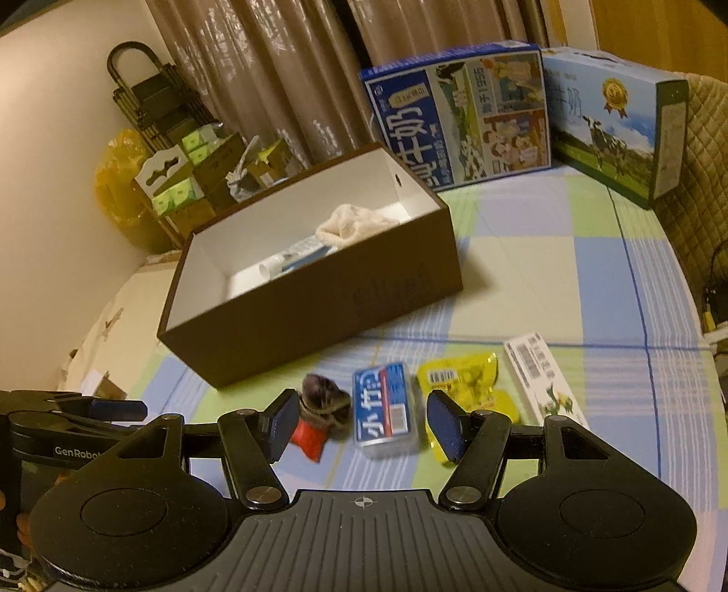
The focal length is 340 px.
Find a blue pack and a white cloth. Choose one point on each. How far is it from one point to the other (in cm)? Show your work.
Blue pack: at (385, 418), depth: about 28.4 cm
White cloth: at (350, 225), depth: about 44.2 cm
Gap across the image: about 21.1 cm
Depth gap = 44.2 - 28.4 = 15.8 cm
Total distance = sqrt(gap across the image^2 + depth gap^2) = sqrt(21.1^2 + 15.8^2) = 26.4 cm
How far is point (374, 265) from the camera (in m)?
0.33
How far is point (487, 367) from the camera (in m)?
0.31
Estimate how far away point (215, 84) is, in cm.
151.4
